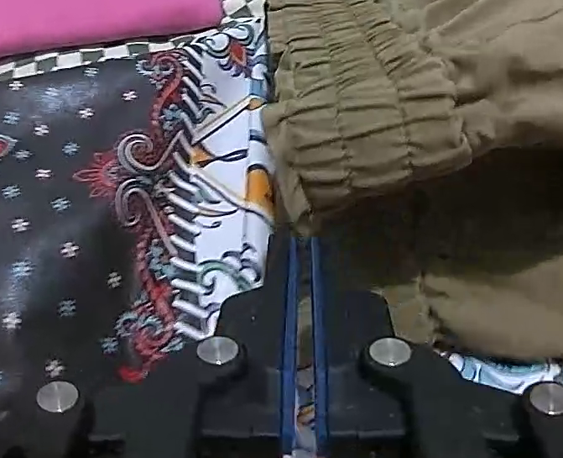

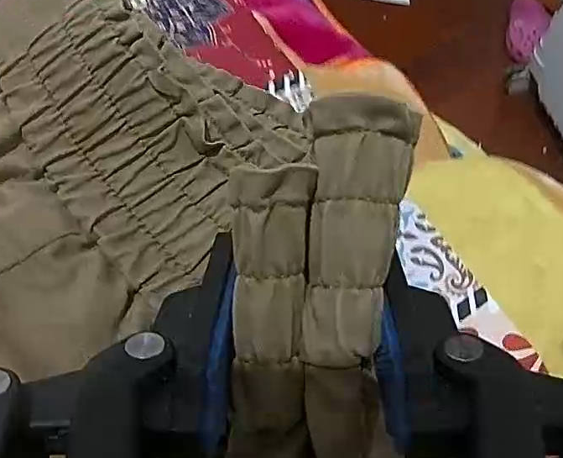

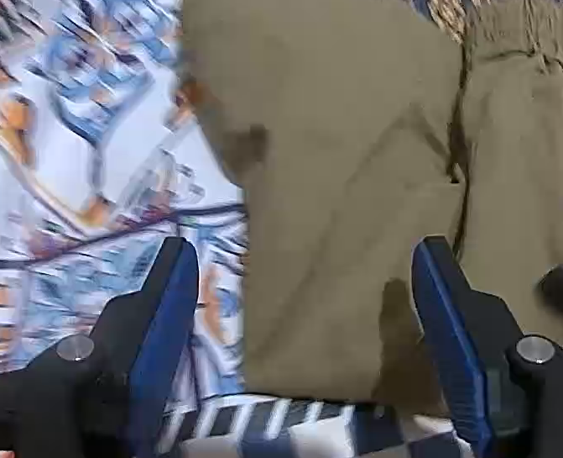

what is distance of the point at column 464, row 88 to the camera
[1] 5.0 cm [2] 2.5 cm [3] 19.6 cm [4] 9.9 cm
[3]
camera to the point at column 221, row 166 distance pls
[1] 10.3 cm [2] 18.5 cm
[2]
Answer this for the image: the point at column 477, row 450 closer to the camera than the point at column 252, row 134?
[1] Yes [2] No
[1]
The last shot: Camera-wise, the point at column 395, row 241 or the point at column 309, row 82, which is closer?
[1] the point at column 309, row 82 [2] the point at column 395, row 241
[2]
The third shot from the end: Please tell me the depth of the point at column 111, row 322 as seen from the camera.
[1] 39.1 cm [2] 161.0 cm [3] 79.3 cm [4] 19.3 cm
[4]
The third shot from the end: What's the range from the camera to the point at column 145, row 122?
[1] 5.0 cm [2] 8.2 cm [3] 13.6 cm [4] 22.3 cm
[4]
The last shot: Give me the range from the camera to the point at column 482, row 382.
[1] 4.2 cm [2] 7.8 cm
[2]
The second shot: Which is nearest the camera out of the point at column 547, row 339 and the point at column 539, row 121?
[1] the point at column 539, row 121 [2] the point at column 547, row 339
[2]
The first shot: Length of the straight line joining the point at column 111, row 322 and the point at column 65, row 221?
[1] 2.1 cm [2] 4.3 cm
[2]
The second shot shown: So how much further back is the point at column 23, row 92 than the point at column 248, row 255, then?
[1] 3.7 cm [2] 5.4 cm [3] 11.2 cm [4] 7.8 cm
[3]
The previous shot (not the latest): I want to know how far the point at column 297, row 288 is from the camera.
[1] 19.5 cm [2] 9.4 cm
[2]
